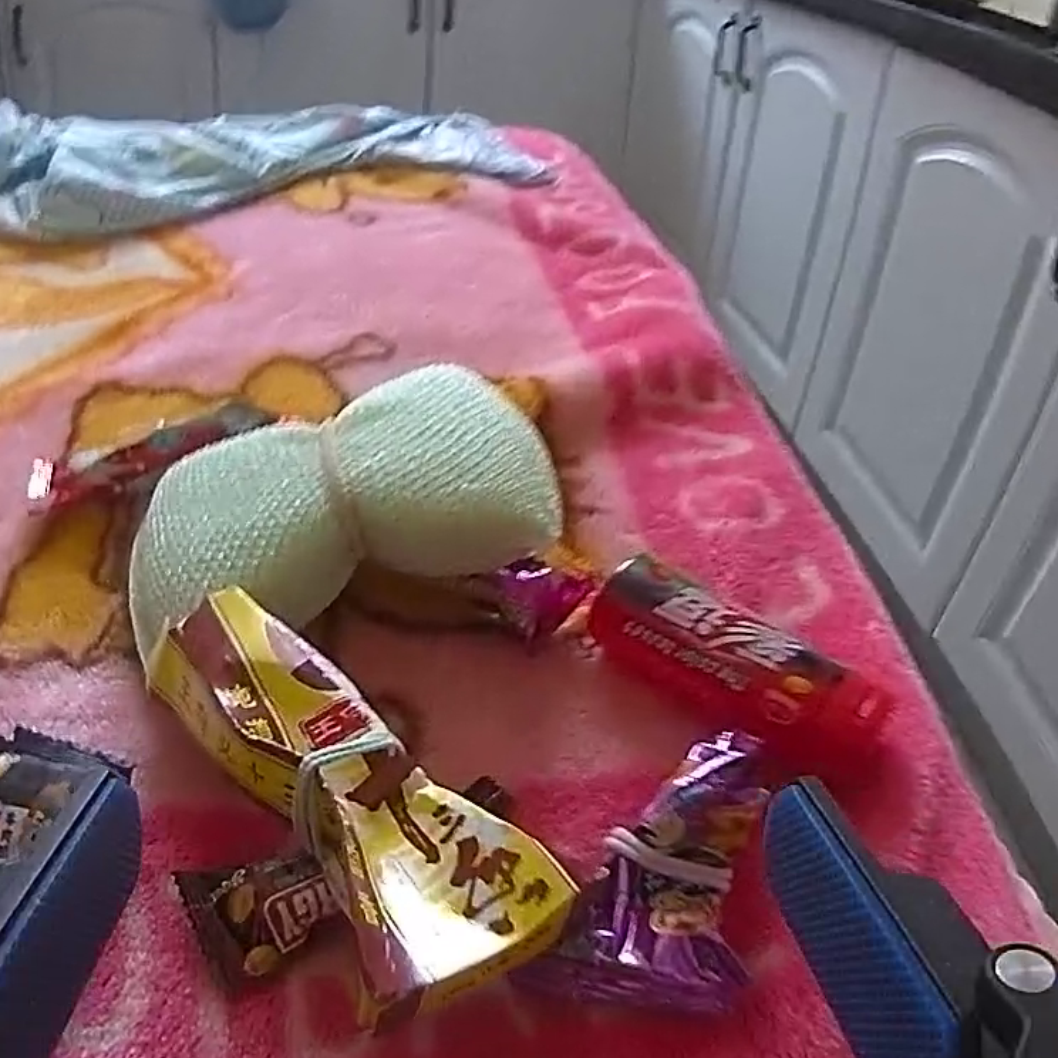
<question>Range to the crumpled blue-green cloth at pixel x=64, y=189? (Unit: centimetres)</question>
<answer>49.7</answer>
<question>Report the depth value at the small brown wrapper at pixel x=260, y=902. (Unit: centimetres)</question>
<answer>18.6</answer>
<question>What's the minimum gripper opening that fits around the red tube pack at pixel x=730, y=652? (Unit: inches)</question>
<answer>1.2</answer>
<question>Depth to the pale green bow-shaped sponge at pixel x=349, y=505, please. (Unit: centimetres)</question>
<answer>24.5</answer>
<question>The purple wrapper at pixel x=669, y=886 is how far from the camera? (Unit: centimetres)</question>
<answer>18.9</answer>
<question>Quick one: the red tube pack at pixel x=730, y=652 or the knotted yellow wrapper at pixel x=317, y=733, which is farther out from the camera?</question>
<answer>red tube pack</answer>
